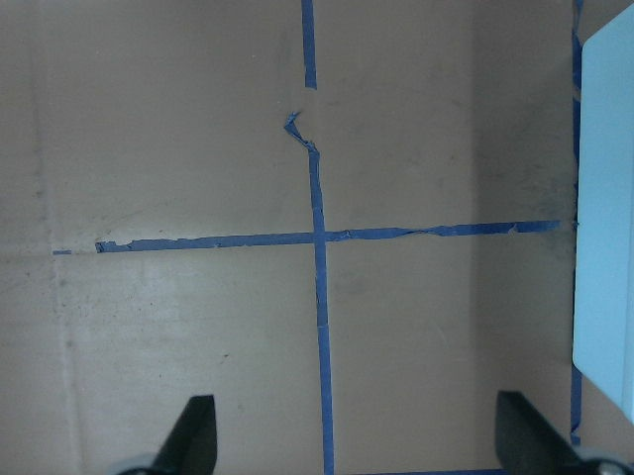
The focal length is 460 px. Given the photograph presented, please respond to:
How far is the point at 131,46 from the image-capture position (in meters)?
0.408

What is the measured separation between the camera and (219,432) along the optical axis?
44.9 cm

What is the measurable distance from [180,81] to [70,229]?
6.78 inches

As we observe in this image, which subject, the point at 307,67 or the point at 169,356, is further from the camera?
the point at 169,356

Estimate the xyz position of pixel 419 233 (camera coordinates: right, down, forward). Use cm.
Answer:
(8.9, -0.1, 42.3)

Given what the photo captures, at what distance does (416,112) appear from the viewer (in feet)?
1.346

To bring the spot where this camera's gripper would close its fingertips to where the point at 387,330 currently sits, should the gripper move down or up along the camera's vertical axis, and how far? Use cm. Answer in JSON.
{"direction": "down", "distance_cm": 3.0}

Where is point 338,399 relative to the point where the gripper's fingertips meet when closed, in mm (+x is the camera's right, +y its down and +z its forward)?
(4, 99, 283)

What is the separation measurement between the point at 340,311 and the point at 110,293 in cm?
21.9

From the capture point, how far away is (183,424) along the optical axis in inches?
4.89

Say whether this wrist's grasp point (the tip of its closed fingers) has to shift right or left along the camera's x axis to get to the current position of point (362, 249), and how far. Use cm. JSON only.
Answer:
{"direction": "right", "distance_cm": 2.5}

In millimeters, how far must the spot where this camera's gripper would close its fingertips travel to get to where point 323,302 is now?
272

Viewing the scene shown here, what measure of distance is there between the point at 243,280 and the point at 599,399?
1.180 feet

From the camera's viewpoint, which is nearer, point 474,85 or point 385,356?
point 474,85

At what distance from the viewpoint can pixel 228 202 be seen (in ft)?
1.387

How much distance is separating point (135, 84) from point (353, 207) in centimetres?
22.6

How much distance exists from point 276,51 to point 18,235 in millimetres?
297

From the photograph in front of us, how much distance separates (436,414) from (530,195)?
0.740 ft

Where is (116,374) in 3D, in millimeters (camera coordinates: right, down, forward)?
(-201, 136, 444)

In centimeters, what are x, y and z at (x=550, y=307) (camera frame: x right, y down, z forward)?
(21.3, 6.8, 42.8)

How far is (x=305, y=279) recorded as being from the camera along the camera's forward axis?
430mm

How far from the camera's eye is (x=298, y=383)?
0.441m

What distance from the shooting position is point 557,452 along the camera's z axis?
0.363 feet

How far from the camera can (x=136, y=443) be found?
452 millimetres

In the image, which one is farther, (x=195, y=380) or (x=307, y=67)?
(x=195, y=380)
